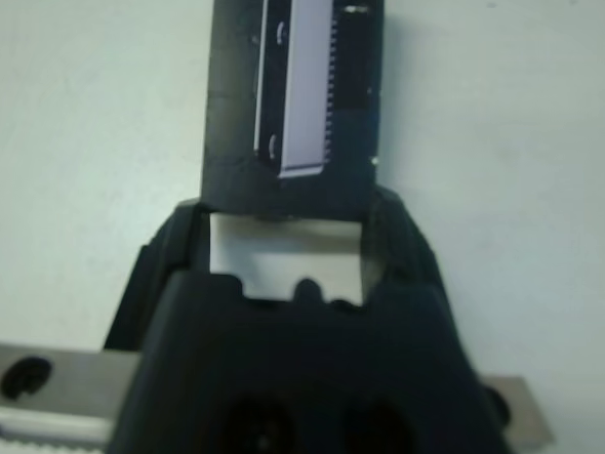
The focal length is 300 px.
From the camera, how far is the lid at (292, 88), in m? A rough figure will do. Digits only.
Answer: 0.10
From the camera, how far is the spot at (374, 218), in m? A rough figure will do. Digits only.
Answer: 0.09
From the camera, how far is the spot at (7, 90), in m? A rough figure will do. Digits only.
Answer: 0.15
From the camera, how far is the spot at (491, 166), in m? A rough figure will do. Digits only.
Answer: 0.11
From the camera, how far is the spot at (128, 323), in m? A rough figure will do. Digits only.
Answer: 0.06
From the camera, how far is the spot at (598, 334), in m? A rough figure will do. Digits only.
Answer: 0.10
